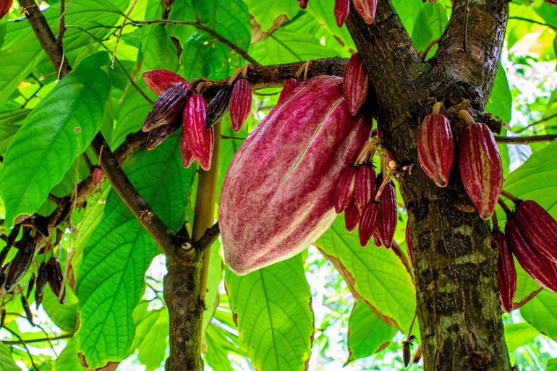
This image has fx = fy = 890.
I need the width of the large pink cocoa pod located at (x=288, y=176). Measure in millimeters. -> It's about 95 millimeters across.
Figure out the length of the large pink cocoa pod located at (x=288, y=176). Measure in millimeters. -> It's 195 millimeters long.
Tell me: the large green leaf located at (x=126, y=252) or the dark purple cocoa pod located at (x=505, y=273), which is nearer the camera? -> The dark purple cocoa pod is closer.
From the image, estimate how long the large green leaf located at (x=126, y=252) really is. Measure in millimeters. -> About 289 millimeters.
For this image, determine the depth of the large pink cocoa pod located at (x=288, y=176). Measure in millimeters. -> Estimated at 771 millimeters.
